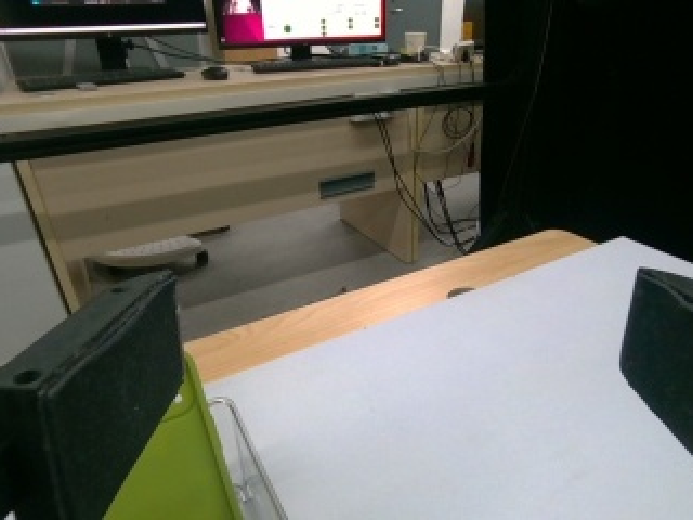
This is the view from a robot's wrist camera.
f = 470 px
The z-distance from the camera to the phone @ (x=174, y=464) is 25 centimeters.
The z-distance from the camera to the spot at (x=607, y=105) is 130 centimeters.
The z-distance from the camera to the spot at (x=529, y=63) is 137 centimeters.
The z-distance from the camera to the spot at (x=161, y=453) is 25 centimeters.
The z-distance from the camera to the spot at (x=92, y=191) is 126 centimeters.
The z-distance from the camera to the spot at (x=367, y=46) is 182 centimeters.
